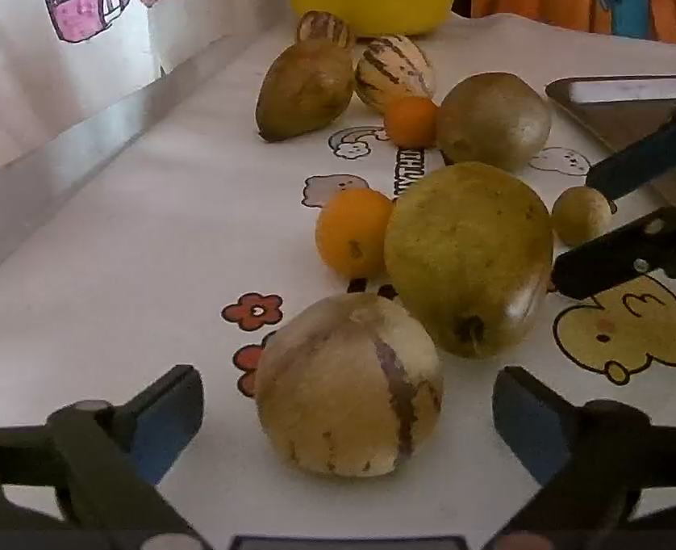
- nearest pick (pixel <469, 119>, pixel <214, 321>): Pixel <214, 321>
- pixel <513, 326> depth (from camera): 162 millimeters
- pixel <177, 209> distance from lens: 275 millimeters
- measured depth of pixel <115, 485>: 74 millimeters
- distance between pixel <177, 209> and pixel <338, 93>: 126 millimeters
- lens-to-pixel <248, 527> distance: 138 millimeters
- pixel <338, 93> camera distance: 340 millimeters
